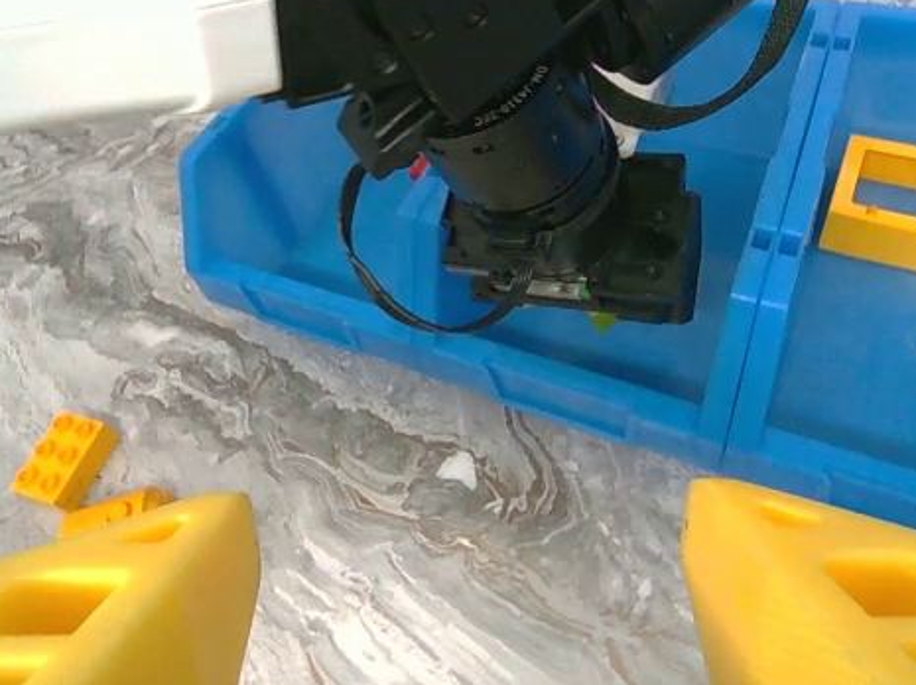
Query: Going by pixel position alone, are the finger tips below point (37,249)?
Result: Yes.
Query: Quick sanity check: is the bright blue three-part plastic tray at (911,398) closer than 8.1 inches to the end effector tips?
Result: No.
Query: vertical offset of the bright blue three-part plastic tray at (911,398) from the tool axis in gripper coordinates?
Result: 6.2 inches down.
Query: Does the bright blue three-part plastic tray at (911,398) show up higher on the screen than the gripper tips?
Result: Yes.
